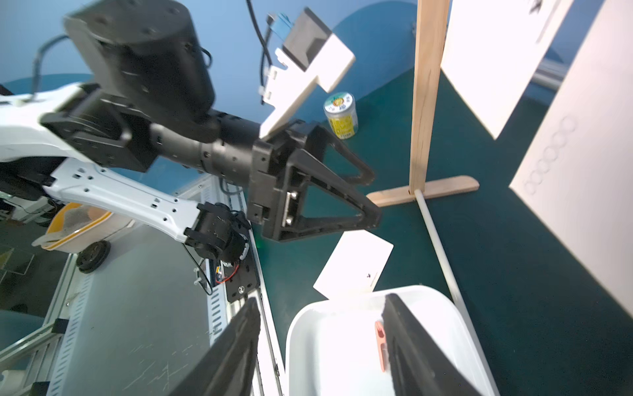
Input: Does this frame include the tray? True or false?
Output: True
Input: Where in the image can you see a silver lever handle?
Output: Not in frame
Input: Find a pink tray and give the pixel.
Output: Not in the image
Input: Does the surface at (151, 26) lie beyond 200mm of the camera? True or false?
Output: False
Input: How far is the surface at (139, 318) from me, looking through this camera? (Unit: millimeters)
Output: 506mm
